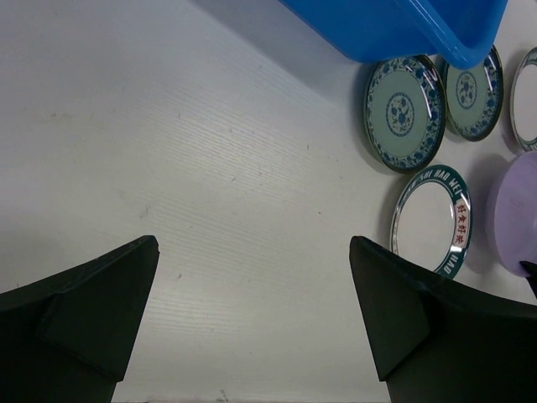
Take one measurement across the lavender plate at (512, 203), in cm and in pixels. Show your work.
Actual span: about 17.8 cm
Edge pixels: (511, 161), (511, 272)
Apparent span = 272 - 161 = 111 px
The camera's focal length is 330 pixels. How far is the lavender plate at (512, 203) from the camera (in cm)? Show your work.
Depth = focal length * actual span / apparent span = 330 * 17.8 / 111 = 52.9 cm
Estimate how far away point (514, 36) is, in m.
0.534
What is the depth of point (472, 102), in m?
0.484
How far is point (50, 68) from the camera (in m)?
0.226
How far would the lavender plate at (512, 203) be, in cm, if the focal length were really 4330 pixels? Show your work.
Depth = focal length * actual span / apparent span = 4330 * 17.8 / 111 = 694.4 cm
